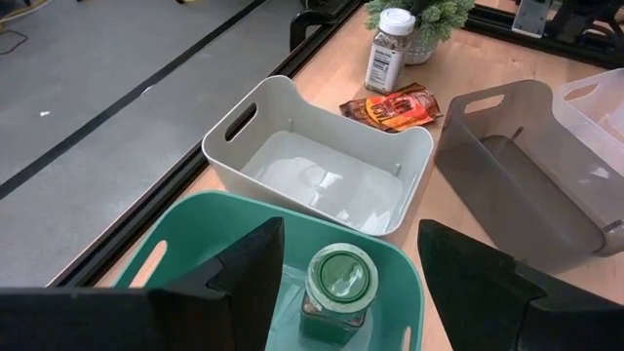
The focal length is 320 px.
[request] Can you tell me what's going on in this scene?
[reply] Two dark gripper fingers reach over a green bin with a green-lidded jar in it, on a wood-coloured table. Grey and translucent bins sit nearby, along with a white-capped jar, a shiny red and orange packet and a small plant. A grey floor with a dark line across it is visible beyond the table's edge.
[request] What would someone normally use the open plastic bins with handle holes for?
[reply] Storing and carrying small items.
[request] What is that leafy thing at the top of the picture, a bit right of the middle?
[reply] It's a small green plant, real or artificial, in a pale pot.
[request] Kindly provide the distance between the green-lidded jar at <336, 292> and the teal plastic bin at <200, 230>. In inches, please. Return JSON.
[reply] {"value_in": 5.9}
